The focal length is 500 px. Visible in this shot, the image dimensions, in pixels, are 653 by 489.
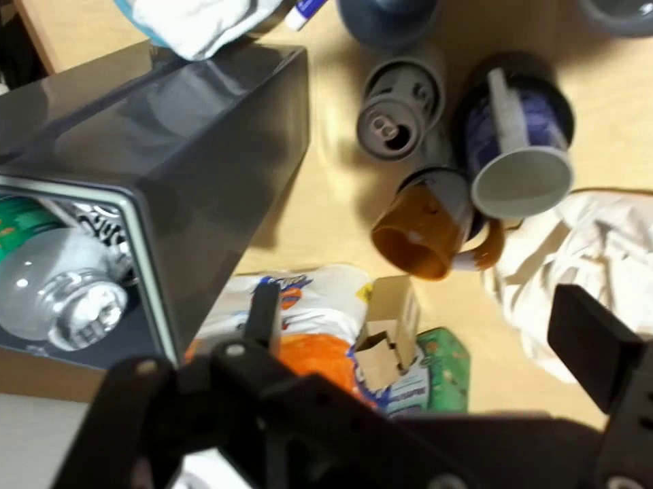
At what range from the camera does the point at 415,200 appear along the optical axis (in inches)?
18.30

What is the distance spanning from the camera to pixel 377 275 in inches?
27.15

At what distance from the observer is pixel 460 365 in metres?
0.679

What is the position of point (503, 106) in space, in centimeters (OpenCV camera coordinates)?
(13.9, -10.9, 39.6)

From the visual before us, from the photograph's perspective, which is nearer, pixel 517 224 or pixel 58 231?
pixel 58 231

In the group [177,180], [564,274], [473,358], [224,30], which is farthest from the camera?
[473,358]

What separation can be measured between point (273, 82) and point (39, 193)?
23.8 centimetres

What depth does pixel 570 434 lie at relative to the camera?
0.092 meters

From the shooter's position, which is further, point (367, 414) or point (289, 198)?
point (289, 198)

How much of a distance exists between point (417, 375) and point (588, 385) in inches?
20.53

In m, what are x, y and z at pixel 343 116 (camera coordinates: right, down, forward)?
(0.019, -0.146, 0.569)

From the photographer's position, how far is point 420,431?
92mm

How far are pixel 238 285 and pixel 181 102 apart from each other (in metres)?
0.402

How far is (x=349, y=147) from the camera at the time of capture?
0.589 meters

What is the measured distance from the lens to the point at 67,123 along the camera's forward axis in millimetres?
337

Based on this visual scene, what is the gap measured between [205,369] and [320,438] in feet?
0.136

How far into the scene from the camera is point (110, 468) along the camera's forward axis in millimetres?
80
